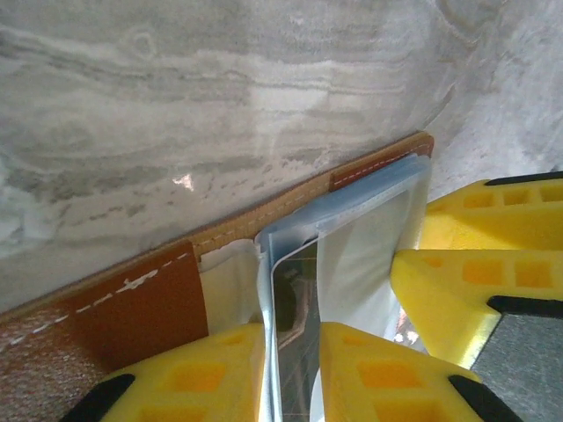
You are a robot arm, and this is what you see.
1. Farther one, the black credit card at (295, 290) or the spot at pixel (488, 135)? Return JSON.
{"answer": "spot at pixel (488, 135)"}
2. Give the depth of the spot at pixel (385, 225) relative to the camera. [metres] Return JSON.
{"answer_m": 0.109}
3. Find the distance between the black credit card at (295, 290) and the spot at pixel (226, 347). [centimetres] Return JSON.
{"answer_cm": 2.3}
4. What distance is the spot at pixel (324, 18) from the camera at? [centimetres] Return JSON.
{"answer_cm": 7.2}
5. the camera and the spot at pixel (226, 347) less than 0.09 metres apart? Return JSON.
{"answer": true}
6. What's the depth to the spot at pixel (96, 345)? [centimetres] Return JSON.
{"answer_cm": 6.1}
